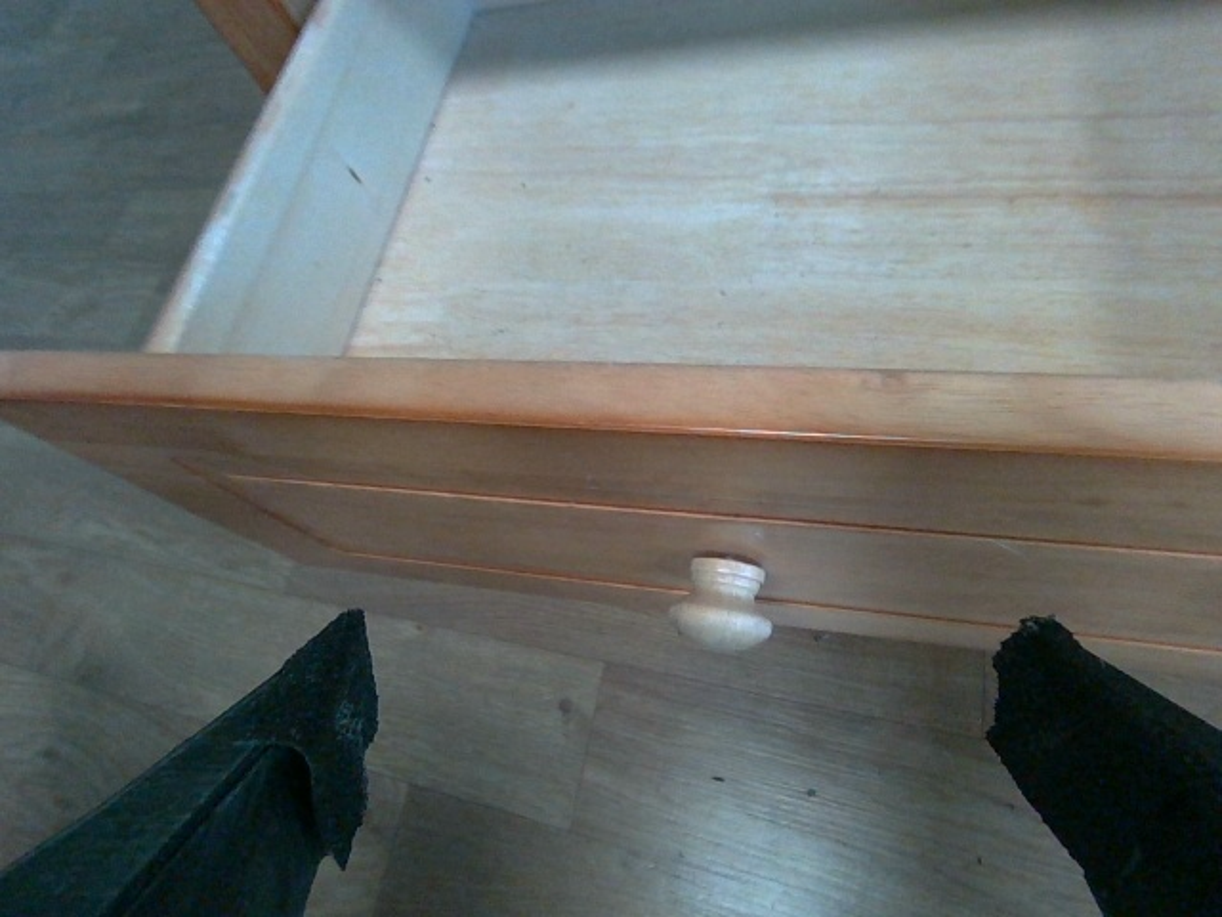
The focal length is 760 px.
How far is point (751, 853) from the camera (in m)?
0.457
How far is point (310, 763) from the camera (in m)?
0.080
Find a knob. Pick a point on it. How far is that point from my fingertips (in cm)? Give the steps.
Where the fingertips would meet: pixel (672, 638), depth ≈ 10.0 cm
Knob: pixel (718, 616), depth ≈ 17.8 cm
Forward = object depth - fingertip depth = 17.8 - 10.0 = 7.8 cm
Right of the fingertips ≈ 1.7 cm
Down from the fingertips ≈ 1.2 cm
Distance = sqrt(forward^2 + right^2 + down^2) = sqrt(7.8^2 + 1.7^2 + 1.2^2) = 8.1 cm
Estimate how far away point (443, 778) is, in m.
0.525
